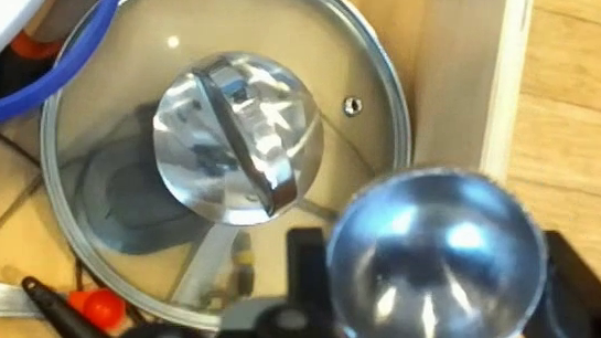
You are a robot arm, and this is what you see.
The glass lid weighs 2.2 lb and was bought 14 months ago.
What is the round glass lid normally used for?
It is used to cover a pot or pan while cooking.
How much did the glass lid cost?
Can't tell from the photo.
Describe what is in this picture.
A glass lid with a metal rim and a shiny knob lies among other kitchen items in a wooden drawer or box, with a shiny, rounded metal object in front of it near dark gripper parts.
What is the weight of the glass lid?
2.2 lb
Does the camera see the point at (x=435, y=260) from a shorter distance than point (x=100, y=158)?
yes
